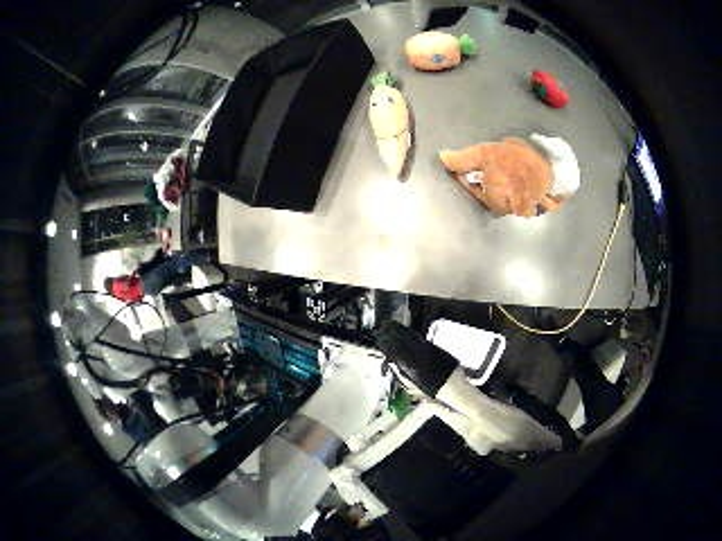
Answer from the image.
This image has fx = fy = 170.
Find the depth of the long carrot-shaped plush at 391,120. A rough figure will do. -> 19 centimetres
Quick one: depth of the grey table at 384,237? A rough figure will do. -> 28 centimetres
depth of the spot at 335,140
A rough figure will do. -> 28 centimetres
